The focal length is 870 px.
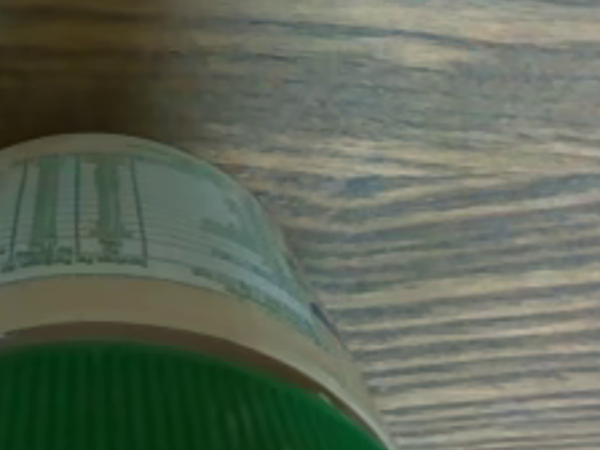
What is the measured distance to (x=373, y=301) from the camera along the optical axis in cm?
14.7

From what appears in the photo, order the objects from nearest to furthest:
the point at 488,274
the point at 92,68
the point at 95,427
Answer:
the point at 95,427
the point at 92,68
the point at 488,274

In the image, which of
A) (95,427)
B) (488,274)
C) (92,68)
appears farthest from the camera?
(488,274)

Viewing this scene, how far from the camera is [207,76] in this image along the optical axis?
4.95 inches

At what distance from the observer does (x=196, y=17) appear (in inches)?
4.80

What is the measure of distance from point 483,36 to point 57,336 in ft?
0.281

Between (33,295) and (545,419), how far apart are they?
0.368 ft

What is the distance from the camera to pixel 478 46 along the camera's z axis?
0.440ft

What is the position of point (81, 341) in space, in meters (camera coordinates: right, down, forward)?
(-0.018, 0.010, 0.072)

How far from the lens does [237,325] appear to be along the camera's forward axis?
81 mm

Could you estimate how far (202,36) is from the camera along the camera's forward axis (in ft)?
0.404

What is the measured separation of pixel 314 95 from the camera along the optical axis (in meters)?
0.131

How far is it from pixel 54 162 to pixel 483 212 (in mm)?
69

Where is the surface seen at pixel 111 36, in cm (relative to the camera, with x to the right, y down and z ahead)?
(-2.7, -2.7, 12.0)

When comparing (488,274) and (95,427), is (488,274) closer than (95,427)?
No

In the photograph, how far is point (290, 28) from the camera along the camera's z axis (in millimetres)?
126

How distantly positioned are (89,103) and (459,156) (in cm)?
5.7

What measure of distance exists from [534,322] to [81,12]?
0.090m

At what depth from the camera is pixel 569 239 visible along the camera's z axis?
151 mm

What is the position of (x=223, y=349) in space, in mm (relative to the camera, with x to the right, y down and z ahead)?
(-7, 11, 76)

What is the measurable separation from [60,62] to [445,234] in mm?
66

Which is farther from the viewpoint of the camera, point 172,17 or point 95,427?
point 172,17
